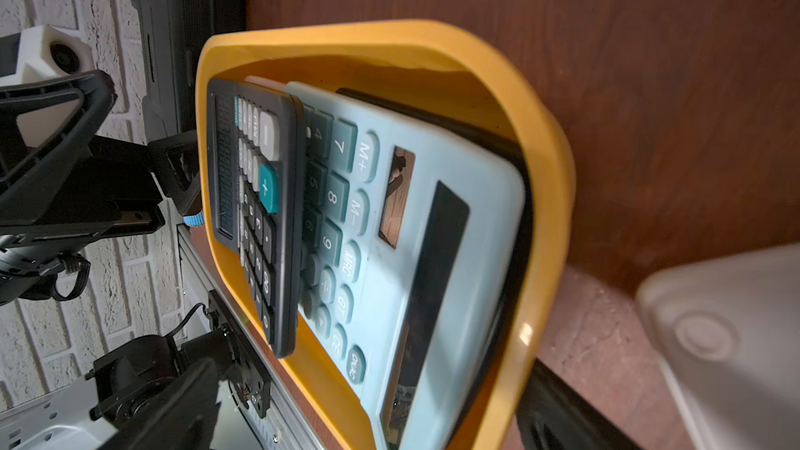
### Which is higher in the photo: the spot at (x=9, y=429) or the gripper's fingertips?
the gripper's fingertips

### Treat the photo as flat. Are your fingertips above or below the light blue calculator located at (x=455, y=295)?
below

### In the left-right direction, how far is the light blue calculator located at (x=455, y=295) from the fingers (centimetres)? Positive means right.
2.1

